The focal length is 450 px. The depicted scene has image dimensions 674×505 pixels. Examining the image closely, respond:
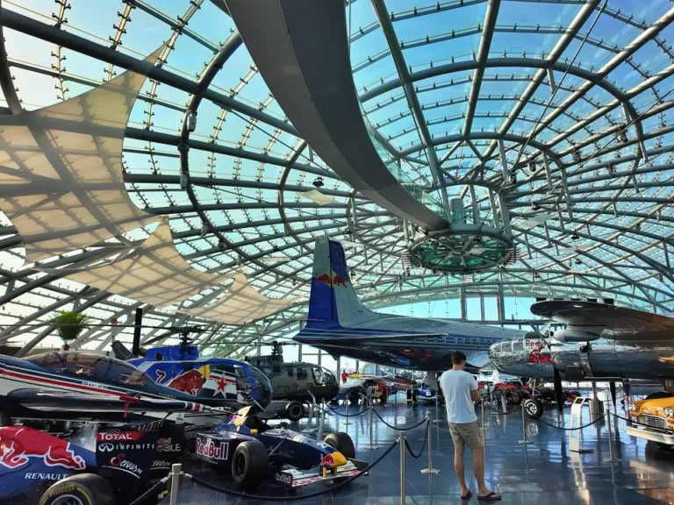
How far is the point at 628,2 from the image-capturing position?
50.4ft

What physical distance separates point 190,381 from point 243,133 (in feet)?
39.3

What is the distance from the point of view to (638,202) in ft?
110

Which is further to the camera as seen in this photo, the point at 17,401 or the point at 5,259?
the point at 5,259

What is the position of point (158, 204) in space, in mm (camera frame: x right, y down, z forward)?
(-10594, -2868, 28337)

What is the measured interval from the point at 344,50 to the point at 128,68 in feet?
32.2

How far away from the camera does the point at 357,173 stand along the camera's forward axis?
57.6 feet

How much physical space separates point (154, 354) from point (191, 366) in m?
5.51

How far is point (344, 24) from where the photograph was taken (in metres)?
9.65

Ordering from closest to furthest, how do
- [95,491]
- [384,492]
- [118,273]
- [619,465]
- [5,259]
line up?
[95,491]
[384,492]
[619,465]
[118,273]
[5,259]

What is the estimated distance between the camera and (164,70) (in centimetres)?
1749

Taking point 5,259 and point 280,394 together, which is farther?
point 5,259

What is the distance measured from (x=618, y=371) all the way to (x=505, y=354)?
4895mm

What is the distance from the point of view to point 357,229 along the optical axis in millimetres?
34999

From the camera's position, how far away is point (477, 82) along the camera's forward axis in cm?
1969

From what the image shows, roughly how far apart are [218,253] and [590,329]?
30.5 m

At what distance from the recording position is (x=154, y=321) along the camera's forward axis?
51.0 meters

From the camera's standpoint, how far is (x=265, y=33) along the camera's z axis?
10.1m

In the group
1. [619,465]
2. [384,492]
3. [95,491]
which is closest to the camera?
[95,491]

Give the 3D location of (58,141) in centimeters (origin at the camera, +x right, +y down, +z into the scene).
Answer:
(-755, -303, 1317)

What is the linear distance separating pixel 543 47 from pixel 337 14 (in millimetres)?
12239

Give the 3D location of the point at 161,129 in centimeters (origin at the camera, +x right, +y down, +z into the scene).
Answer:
(-775, -549, 2102)
